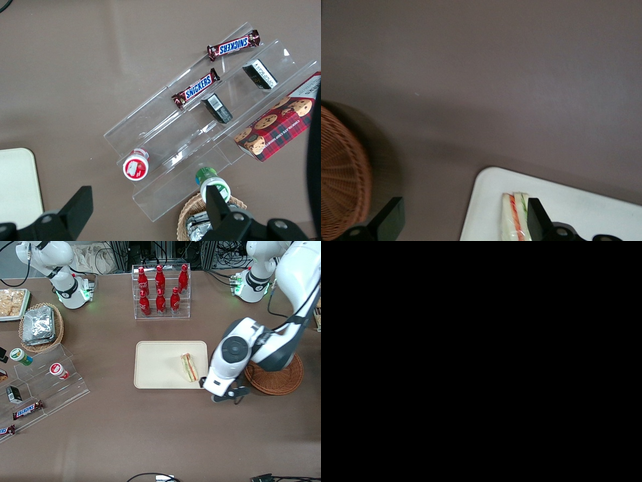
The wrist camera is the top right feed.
<question>Which way should the end effector shift to line up with the woven basket located at [333, 173], left or right? Reply in plain English.</question>
<answer>left</answer>
<question>To point my fingers straight at the sandwich located at [515, 225], up or down in my image? Reply in plain English.</question>
<answer>Direction: down.</answer>
<question>How much more forward travel do the fingers need to be level with the sandwich located at [515, 225] in inches? Reply in plain English.</question>
<answer>Close to 8 inches.</answer>
